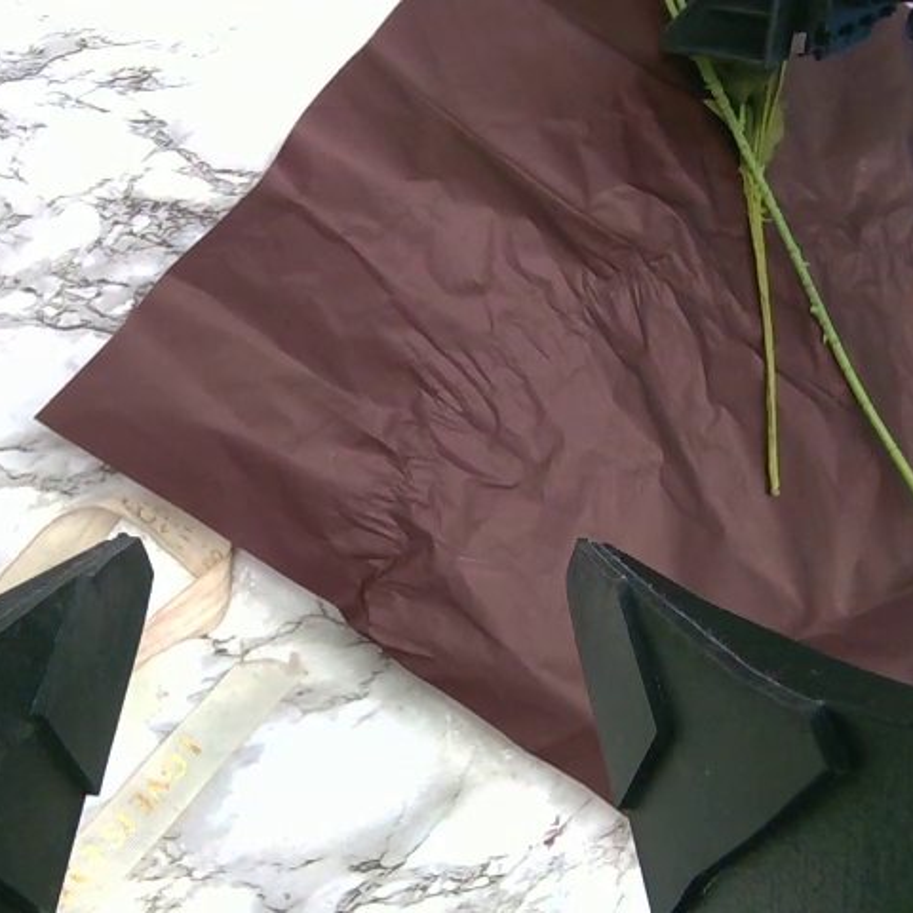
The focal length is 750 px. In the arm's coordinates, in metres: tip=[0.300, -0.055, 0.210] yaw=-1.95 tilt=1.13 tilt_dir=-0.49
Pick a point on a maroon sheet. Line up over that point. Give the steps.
Maroon sheet: pixel (463, 347)
Going straight down, the gripper lands at: (272, 609)
Error right in the picture ≈ 0.089 m
Error up in the picture ≈ 0.130 m
Picture right, in the arm's axes = (cos(yaw), sin(yaw)) = (cos(-1.95), sin(-1.95)) = (-0.370, -0.929)
Picture up, in the arm's axes = (-sin(yaw), cos(yaw)) = (0.929, -0.370)
Move = error right × picture right + error up × picture up = 0.089 × (-0.370, -0.929) + 0.130 × (0.929, -0.370) = (0.088, -0.131) m
Target = tip + move = (0.300, -0.055) + (0.088, -0.131) = (0.388, -0.186) m
Length of the move = √(0.088² + (-0.131)²) = 0.158 m
Lined up to begin with (within 0.02 m)? 0.158 ≥ 0.02, so no
